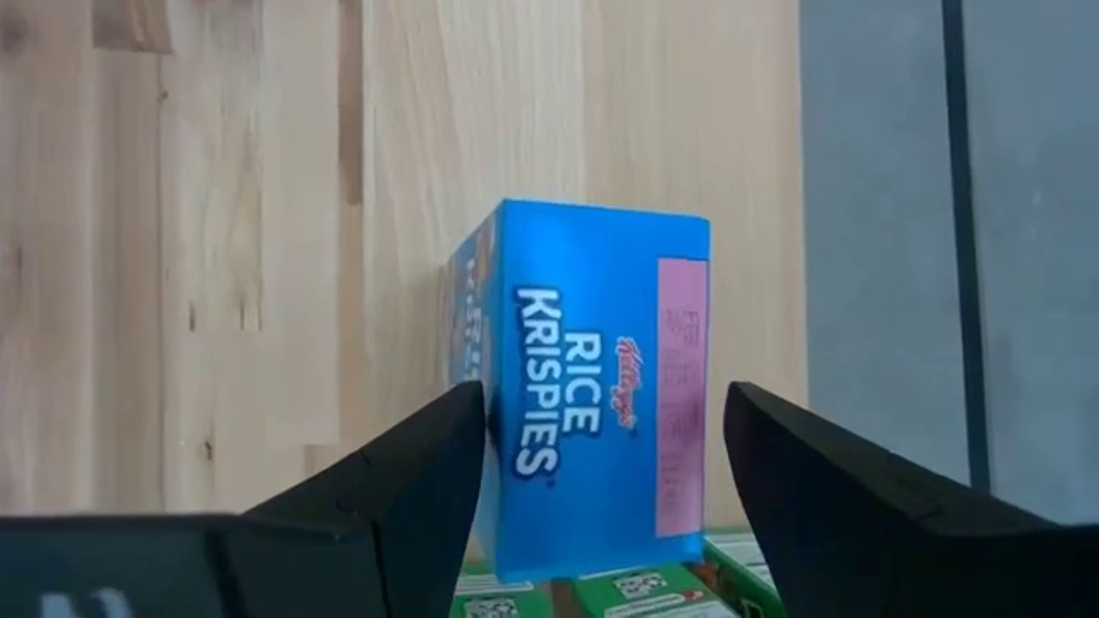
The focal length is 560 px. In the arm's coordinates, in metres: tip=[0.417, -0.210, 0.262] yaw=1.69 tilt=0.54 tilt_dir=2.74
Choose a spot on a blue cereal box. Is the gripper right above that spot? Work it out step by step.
Blue cereal box: pixel (577, 280)
Where the gripper would land: (610, 407)
Error right in the image ≈ -0.008 m
Error up in the image ≈ 0.024 m
Image right, in the arm's axes = (cos(yaw), sin(yaw)) = (cos(1.69), sin(1.69)) = (-0.119, 0.993)
Image up, in the arm's axes = (-sin(yaw), cos(yaw)) = (-0.993, -0.119)
Move = error right × image right + error up × image up = -0.008 × (-0.119, 0.993) + 0.024 × (-0.993, -0.119) = (-0.023, -0.011) m
Goal = tip + move = (0.417, -0.210) + (-0.023, -0.011) = (0.394, -0.221) m
Length of the move = √((-0.023)² + (-0.011)²) = 0.025 m
Lined up (within 0.02 m)? 0.025 ≥ 0.02, so no
